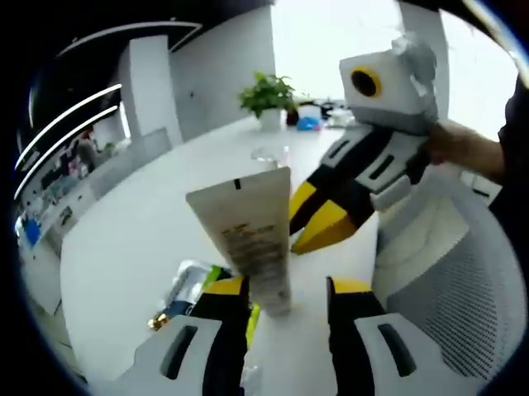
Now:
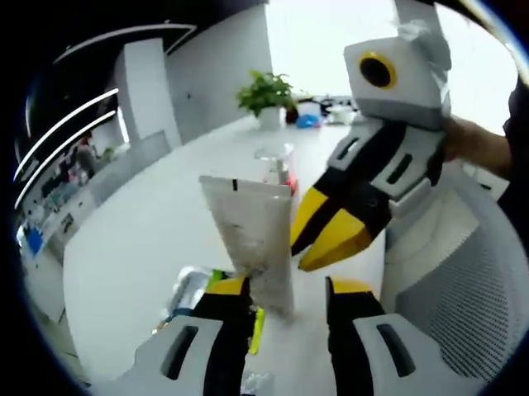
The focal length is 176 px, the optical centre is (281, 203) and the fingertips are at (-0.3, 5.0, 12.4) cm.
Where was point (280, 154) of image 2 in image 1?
[276, 155]
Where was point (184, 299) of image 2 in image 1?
[182, 291]
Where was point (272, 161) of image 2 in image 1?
[268, 161]
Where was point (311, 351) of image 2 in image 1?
[309, 348]
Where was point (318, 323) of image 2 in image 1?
[316, 321]
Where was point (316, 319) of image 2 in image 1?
[314, 317]
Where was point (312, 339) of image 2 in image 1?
[310, 336]
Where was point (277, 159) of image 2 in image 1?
[273, 160]
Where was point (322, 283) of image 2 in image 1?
[322, 281]
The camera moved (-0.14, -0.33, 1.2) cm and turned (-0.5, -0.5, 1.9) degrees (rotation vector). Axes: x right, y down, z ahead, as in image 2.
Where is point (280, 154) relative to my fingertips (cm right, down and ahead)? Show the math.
Match in image 1: (276, 155)
Lens distortion: small
Without the rotation = (276, 155) rotated by (0.5, 0.5, -1.9) degrees = (276, 154)
Disparity in x = 276 - 280 = -4 px, too small to triangulate
Depth ≈ 17.1 cm
Right of the camera = (x - centre x) × depth / focal length = (280 - 281) × 17.1 / 176 = -0.1 cm
Down from the camera = (y - centre y) × depth / focal length = (154 - 203) × 17.1 / 176 = -4.8 cm
From the fingertips = (right, down, depth) - fingertips = (-0.1, -4.8, 17.1) - (-0.3, 5.0, 12.4) = (0.2, -9.8, 4.7) cm
Would the fingertips close on that exact spot? no
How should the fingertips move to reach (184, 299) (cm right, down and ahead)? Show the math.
Match in image 1: (182, 291)
Lens distortion: too large to triangulate
Depth ≈ 21.2 cm
Right of the camera ≈ -15.0 cm
Down from the camera ≈ 14.8 cm
From the fingertips = (right, down, depth) - fingertips = (-15.0, 14.8, 21.2) - (-0.3, 5.0, 12.4) = (-14.7, 9.8, 8.8) cm
Would the fingertips close on that exact spot? no
